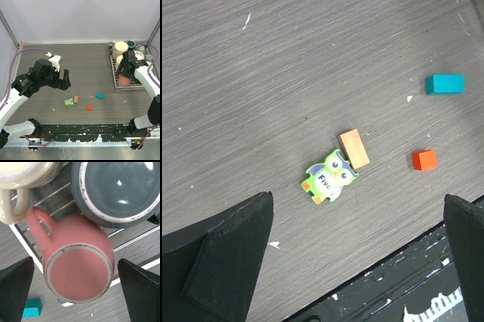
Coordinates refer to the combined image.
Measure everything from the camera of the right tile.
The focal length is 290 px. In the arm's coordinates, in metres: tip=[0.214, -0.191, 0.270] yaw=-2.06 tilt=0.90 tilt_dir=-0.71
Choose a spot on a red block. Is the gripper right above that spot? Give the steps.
Red block: pixel (424, 160)
Where the gripper would land: (313, 177)
Error right in the image ≈ 0.156 m
Error up in the image ≈ 0.021 m
Image right, in the arm's axes = (cos(yaw), sin(yaw)) = (cos(-2.06), sin(-2.06)) = (-0.470, -0.883)
Image up, in the arm's axes = (-sin(yaw), cos(yaw)) = (0.883, -0.470)
Move = error right × image right + error up × image up = 0.156 × (-0.470, -0.883) + 0.021 × (0.883, -0.470) = (-0.055, -0.148) m
New position = tip + move = (0.214, -0.191) + (-0.055, -0.148) = (0.159, -0.339) m
Length of the move = √((-0.055)² + (-0.148)²) = 0.158 m
Lined up (within 0.02 m)? 0.158 ≥ 0.02, so no
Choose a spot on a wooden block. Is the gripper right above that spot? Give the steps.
Wooden block: pixel (353, 148)
Where the gripper would land: (313, 177)
Error right in the image ≈ 0.052 m
Error up in the image ≈ 0.037 m
Image right, in the arm's axes = (cos(yaw), sin(yaw)) = (cos(-2.06), sin(-2.06)) = (-0.470, -0.883)
Image up, in the arm's axes = (-sin(yaw), cos(yaw)) = (0.883, -0.470)
Move = error right × image right + error up × image up = 0.052 × (-0.470, -0.883) + 0.037 × (0.883, -0.470) = (0.008, -0.063) m
New position = tip + move = (0.214, -0.191) + (0.008, -0.063) = (0.222, -0.254) m
Length of the move = √(0.008² + (-0.063)²) = 0.064 m
Lined up (within 0.02 m)? 0.064 ≥ 0.02, so no
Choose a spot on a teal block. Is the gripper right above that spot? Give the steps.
Teal block: pixel (445, 83)
Where the gripper would land: (313, 177)
Error right in the image ≈ 0.186 m
Error up in the image ≈ 0.131 m
Image right, in the arm's axes = (cos(yaw), sin(yaw)) = (cos(-2.06), sin(-2.06)) = (-0.470, -0.883)
Image up, in the arm's axes = (-sin(yaw), cos(yaw)) = (0.883, -0.470)
Move = error right × image right + error up × image up = 0.186 × (-0.470, -0.883) + 0.131 × (0.883, -0.470) = (0.028, -0.226) m
New position = tip + move = (0.214, -0.191) + (0.028, -0.226) = (0.242, -0.417) m
Length of the move = √(0.028² + (-0.226)²) = 0.228 m
Lined up (within 0.02 m)? 0.228 ≥ 0.02, so no
